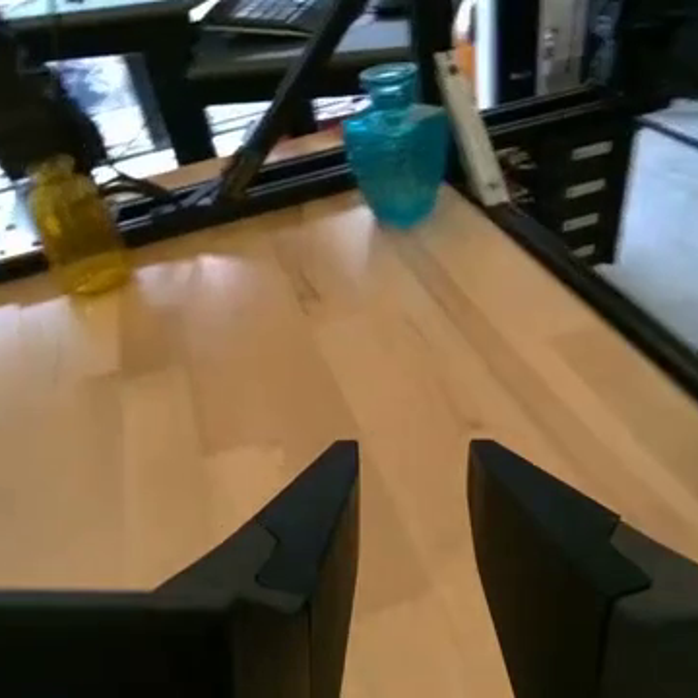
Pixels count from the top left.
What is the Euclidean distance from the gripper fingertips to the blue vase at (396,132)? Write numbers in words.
Four hundred forty-five millimetres

